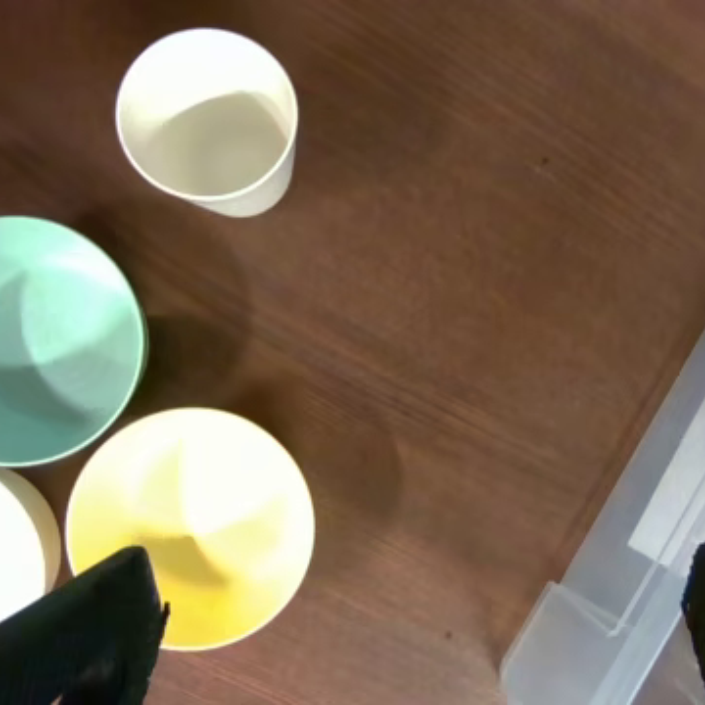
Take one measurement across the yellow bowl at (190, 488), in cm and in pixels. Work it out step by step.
Actual size ≈ 12.2 cm
Edge pixels: (101, 445), (289, 600)
Apparent size = √((289 - 101)² + (600 - 445)²) = 244 px
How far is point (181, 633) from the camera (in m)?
0.325
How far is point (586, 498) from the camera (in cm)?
38.4
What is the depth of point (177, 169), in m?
0.322
